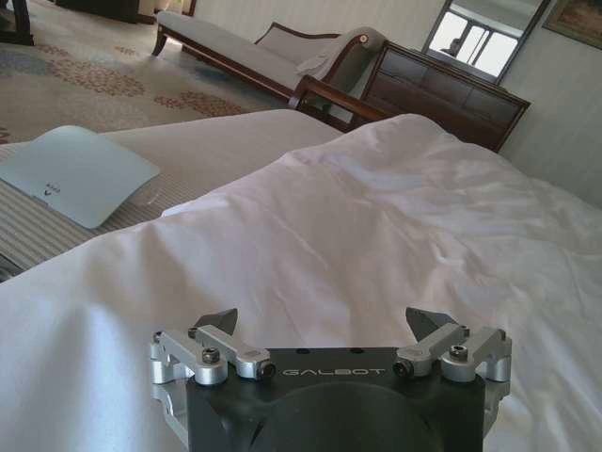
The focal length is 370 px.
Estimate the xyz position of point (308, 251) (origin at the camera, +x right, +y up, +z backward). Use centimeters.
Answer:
(0.4, -1.8, -32.5)

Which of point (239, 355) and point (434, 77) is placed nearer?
point (239, 355)

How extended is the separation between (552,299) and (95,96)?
2.282 m

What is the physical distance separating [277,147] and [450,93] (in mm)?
2119

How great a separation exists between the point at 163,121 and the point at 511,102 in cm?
232.0

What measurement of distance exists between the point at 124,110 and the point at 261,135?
4.151ft

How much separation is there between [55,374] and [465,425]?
0.168 meters

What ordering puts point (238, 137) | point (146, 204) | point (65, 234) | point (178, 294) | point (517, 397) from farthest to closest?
1. point (238, 137)
2. point (146, 204)
3. point (65, 234)
4. point (517, 397)
5. point (178, 294)

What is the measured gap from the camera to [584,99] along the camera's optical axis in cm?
278.3

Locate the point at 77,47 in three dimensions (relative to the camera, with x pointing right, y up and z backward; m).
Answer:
(-1.588, 1.291, -2.588)

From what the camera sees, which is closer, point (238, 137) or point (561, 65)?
point (238, 137)

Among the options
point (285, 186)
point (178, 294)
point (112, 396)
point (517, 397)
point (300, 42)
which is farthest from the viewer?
point (300, 42)

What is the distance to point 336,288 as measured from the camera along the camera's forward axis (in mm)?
316

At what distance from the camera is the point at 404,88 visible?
282.1cm

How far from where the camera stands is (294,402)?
0.111 meters

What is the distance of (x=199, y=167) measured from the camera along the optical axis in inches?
31.99

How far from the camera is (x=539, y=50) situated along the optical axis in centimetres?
278.5

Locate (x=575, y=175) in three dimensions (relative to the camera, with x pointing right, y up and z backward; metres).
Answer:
(2.182, 0.445, -2.960)

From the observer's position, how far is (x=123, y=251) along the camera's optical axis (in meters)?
0.228

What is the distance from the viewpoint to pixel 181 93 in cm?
259.3

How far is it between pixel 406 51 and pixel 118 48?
225.3cm

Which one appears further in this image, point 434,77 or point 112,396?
point 434,77

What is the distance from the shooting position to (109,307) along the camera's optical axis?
0.625ft
